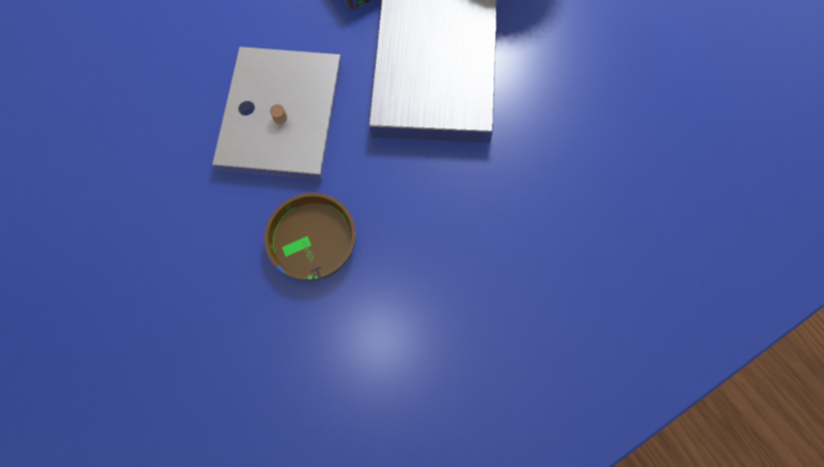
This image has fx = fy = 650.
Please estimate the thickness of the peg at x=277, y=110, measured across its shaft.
10mm.
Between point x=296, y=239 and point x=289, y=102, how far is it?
99mm.
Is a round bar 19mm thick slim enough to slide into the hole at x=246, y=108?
No.
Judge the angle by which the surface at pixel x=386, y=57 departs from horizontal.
0°.
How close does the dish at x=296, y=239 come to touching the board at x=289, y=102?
14mm.
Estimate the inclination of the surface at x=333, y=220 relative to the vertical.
90°.
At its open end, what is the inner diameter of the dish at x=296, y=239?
54mm.
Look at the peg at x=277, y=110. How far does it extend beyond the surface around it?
10mm.
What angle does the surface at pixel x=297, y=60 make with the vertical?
90°.
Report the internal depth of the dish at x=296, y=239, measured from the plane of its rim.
9mm.
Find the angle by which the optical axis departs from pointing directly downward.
19°.
